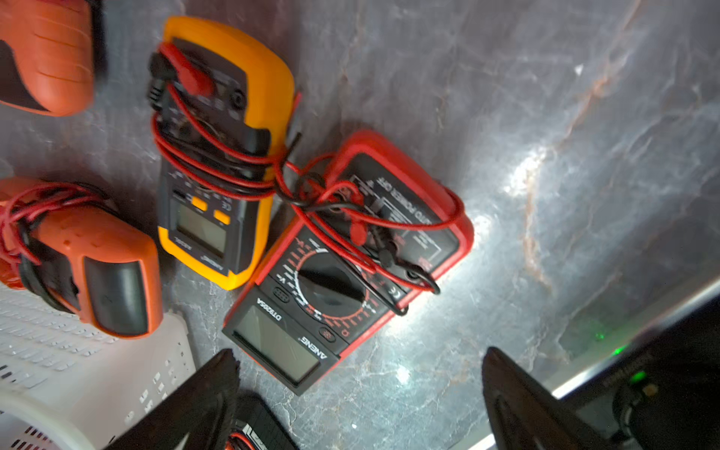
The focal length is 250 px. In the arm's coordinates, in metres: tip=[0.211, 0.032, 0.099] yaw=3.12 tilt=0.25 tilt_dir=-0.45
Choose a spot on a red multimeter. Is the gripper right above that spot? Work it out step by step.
Red multimeter: pixel (342, 265)
Where the gripper would land: (380, 274)
Offset right in the picture: about -0.023 m
Offset up in the picture: about 0.004 m
Picture right, in the arm's axes = (cos(yaw), sin(yaw)) = (cos(3.12), sin(3.12)) = (-1.000, 0.022)
Picture up, in the arm's axes = (-sin(yaw), cos(yaw)) = (-0.022, -1.000)
Move = offset right * picture right + offset up * picture up = -0.023 * (-1.000, 0.022) + 0.004 * (-0.022, -1.000) = (0.023, -0.005) m
New position = tip + move = (0.211, 0.032) + (0.023, -0.005) = (0.234, 0.027) m
Distance to move = sqrt(0.023^2 + (-0.005)^2) = 0.024 m
Lined up (within 0.02 m)? 0.024 >= 0.02, so no
